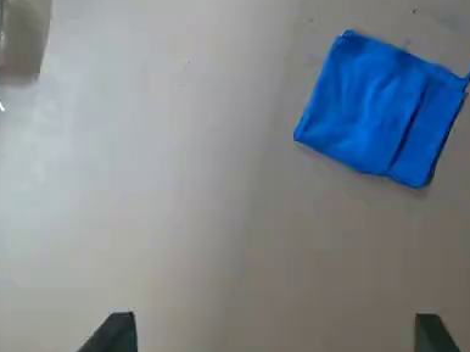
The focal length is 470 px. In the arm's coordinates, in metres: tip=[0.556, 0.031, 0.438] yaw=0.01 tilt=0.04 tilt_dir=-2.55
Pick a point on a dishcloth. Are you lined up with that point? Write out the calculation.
Dishcloth: at (382, 109)
Going straight down, the gripper lands at: (310, 149)
Offset right in the picture ≈ 0.086 m
Offset up in the picture ≈ 0.049 m
Picture right, in the arm's axes = (cos(yaw), sin(yaw)) = (cos(0.01), sin(0.01)) = (1.000, 0.010)
Picture up, in the arm's axes = (-sin(yaw), cos(yaw)) = (-0.010, 1.000)
Move = offset right × picture right + offset up × picture up = 0.086 × (1.000, 0.010) + 0.049 × (-0.010, 1.000) = (0.086, 0.050) m
Goal = tip + move = (0.556, 0.031) + (0.086, 0.050) = (0.642, 0.081) m
Distance to move = √(0.086² + 0.050²) = 0.099 m
Lined up (within 0.02 m)? 0.099 ≥ 0.02, so no
